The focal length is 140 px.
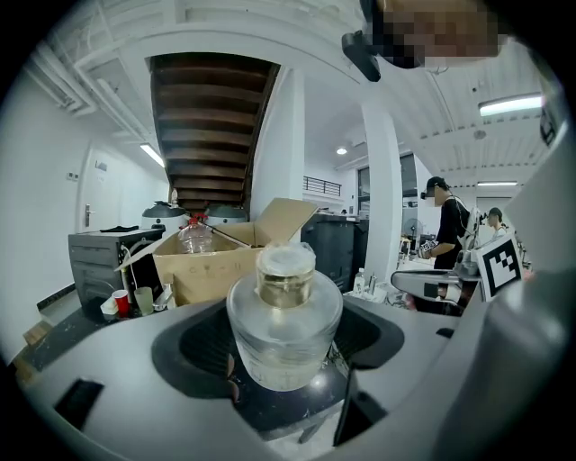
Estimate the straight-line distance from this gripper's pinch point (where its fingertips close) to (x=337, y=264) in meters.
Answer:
1.093

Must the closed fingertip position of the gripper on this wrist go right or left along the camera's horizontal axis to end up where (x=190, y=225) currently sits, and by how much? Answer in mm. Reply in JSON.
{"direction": "left", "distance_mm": 632}

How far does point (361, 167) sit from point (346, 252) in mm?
7165

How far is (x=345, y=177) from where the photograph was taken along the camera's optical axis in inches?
275.48

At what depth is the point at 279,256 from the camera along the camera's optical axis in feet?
0.261

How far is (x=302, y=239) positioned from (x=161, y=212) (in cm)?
150.5

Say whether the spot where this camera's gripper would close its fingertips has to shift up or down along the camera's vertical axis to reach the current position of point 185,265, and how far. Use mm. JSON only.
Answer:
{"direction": "down", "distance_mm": 85}

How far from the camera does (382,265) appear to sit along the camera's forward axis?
1.044m

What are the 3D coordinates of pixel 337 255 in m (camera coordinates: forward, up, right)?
(1.093, -0.213, 0.420)

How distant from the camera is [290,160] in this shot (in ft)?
2.797

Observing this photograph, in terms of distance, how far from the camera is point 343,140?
5221 millimetres

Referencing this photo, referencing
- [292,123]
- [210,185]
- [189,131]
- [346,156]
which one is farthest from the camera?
[346,156]

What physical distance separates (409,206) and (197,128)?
7.263 m

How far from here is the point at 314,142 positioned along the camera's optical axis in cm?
540.1

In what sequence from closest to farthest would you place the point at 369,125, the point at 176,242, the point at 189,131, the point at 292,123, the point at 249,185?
1. the point at 176,242
2. the point at 292,123
3. the point at 369,125
4. the point at 189,131
5. the point at 249,185

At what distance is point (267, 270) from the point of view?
2.71 inches

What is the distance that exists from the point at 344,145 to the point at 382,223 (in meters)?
6.277

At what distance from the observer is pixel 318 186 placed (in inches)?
265.21

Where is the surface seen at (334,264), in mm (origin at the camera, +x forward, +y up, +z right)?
(1078, -286, 394)

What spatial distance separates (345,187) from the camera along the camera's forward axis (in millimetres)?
6997

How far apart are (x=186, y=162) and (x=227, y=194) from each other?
907mm

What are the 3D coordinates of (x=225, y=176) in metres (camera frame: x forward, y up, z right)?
(1.976, 0.848, -0.981)

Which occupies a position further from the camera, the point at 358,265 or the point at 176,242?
the point at 358,265

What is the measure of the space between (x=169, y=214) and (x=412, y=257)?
2982 mm

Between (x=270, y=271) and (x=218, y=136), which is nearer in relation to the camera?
(x=270, y=271)

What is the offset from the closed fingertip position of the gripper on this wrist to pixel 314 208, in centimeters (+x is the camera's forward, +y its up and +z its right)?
(48.6, 15.0, 11.5)

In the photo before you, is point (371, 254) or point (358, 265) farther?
point (358, 265)
